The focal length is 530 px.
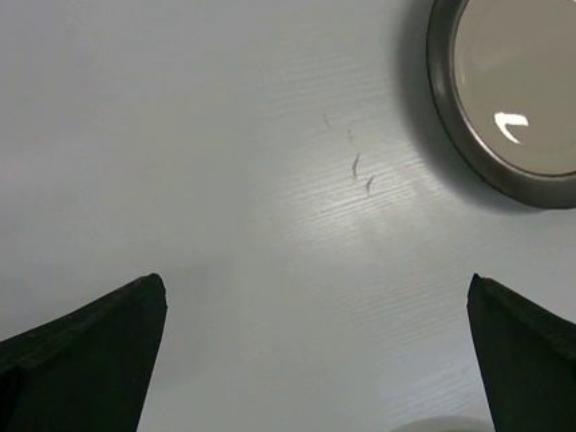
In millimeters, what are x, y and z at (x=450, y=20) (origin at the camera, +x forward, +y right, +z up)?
(372, 118, 142)

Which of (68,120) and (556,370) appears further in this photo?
(68,120)

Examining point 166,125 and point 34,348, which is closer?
point 34,348

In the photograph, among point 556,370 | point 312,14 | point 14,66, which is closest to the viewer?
point 556,370

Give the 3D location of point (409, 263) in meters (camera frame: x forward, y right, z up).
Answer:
(0.390, 0.092, -0.036)

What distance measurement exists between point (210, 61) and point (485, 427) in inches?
13.57

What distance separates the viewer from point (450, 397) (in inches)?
15.50

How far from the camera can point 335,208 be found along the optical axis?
38.1cm

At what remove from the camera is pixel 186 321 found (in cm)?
36.3

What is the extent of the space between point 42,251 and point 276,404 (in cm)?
18.7

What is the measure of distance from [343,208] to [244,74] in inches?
4.61

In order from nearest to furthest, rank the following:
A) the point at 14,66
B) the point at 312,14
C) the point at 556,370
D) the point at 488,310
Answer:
1. the point at 556,370
2. the point at 488,310
3. the point at 14,66
4. the point at 312,14

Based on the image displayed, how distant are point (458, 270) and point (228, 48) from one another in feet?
0.77

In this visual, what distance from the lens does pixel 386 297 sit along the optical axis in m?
0.39

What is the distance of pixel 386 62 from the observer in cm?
38.8

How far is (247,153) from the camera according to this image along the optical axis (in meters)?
0.37

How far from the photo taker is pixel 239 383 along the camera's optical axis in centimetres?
36.8

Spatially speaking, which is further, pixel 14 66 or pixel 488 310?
pixel 14 66

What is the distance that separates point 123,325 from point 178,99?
26.2cm

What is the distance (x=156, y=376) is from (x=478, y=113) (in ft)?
0.98

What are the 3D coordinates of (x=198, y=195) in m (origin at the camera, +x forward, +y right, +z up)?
(0.365, -0.060, 0.014)

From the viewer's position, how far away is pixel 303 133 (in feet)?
1.24

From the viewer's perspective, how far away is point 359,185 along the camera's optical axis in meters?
0.38
